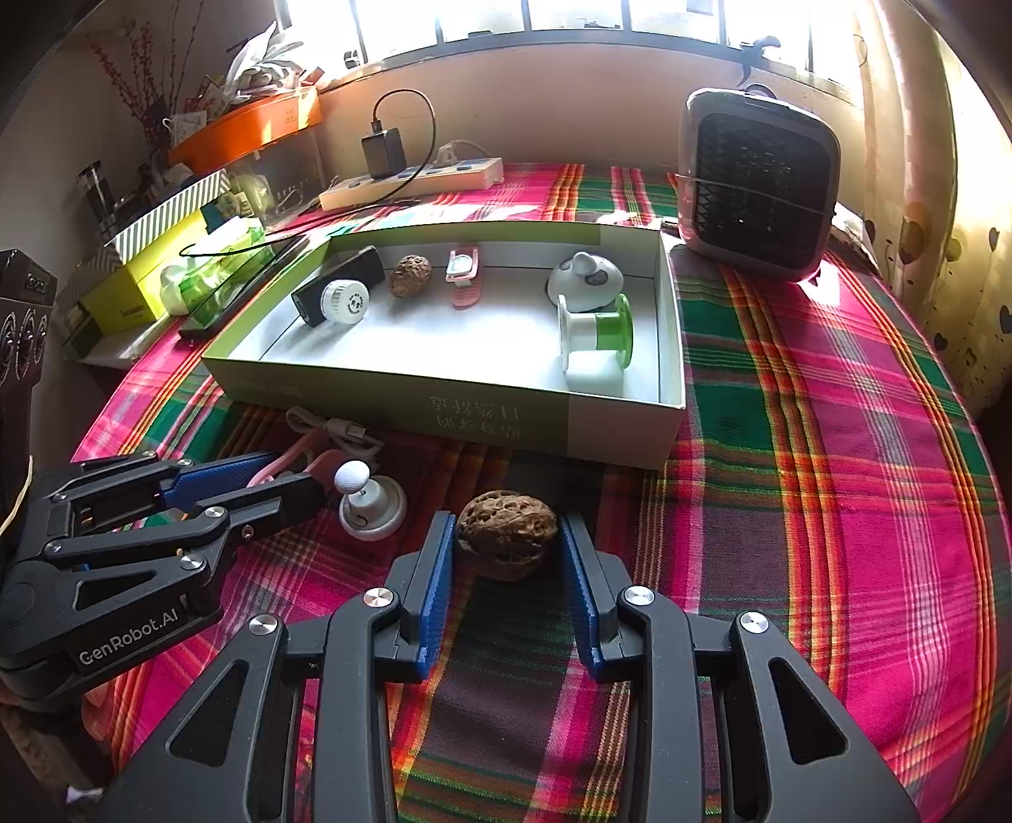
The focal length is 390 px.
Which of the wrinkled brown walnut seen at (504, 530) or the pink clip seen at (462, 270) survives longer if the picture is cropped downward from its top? the wrinkled brown walnut
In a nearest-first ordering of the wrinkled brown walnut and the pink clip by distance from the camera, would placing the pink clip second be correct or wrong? correct
